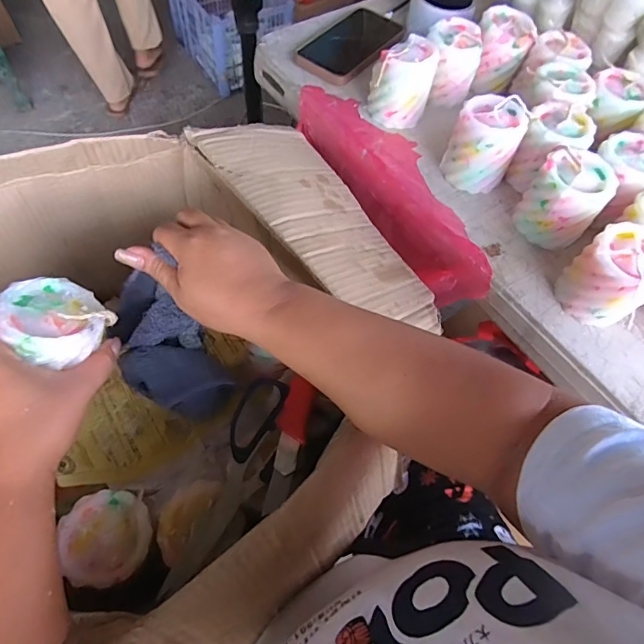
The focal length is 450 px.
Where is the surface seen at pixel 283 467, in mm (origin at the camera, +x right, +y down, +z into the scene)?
(-31, 118, 365)

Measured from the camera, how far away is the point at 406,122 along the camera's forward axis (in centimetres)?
53.3

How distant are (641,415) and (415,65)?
41.1 centimetres

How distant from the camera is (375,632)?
229 millimetres

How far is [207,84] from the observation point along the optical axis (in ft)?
5.459

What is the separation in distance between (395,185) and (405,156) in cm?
4.3

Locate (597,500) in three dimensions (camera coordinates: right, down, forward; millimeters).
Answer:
(136, 88, 222)

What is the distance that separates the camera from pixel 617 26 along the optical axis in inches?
19.94

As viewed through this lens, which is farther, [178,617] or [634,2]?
[634,2]

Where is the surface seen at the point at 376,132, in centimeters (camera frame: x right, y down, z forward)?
(6.5, -22.4, 53.3)

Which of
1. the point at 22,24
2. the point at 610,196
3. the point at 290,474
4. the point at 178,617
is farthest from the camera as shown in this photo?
the point at 22,24

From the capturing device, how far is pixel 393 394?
0.987 ft

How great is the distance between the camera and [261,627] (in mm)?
364

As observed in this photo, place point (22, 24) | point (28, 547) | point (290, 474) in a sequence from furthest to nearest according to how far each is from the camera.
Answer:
point (22, 24), point (290, 474), point (28, 547)

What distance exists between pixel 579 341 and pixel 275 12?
1.626 m

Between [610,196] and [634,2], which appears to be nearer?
[610,196]

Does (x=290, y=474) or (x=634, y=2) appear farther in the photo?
(x=634, y=2)

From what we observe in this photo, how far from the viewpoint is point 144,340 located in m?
0.392

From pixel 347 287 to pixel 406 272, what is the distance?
0.374 ft

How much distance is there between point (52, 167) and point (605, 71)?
59.8 cm

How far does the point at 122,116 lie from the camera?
158.7 cm

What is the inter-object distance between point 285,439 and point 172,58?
5.638 feet

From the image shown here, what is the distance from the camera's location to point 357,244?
456 mm
